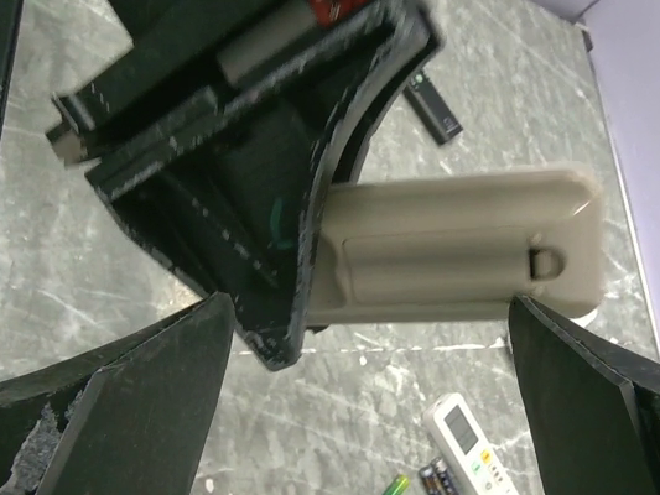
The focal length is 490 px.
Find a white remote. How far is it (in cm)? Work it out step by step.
Position in the image: (448, 420)
Endpoints: (462, 485), (500, 463)
Apparent size = √((500 - 462)² + (485 - 463)²) = 44 px
Physical size ≈ 3.9 cm
Distance = focal length · physical size / apparent size = 490 · 3.9 / 44 = 43.4 cm
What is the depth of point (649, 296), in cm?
67.3
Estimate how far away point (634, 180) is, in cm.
72.9
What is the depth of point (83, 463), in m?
0.078
